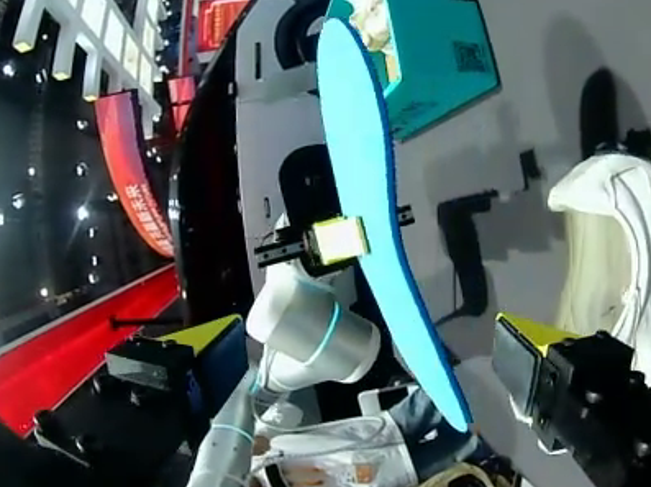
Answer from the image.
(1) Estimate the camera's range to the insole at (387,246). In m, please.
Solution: ~0.173 meters.
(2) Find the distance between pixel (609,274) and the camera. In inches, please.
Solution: ~8.2 inches.
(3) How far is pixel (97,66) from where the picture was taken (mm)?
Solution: ~4763 millimeters.
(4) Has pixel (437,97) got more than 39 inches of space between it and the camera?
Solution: No.
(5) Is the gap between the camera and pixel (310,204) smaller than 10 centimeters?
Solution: No.
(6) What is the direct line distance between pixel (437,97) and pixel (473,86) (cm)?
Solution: ~5.5 centimeters.
